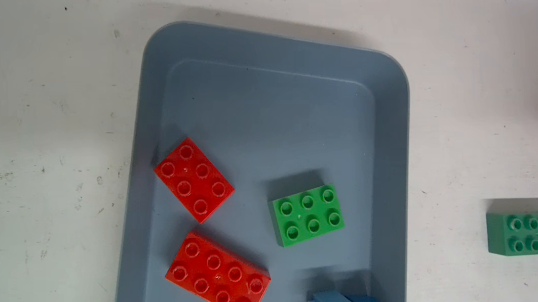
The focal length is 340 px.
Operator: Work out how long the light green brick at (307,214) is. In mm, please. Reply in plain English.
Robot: 49 millimeters or so.
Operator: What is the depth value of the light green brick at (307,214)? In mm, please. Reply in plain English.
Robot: Close to 242 millimeters.
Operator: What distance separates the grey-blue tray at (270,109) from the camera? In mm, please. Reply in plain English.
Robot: I'd say 268 millimeters.
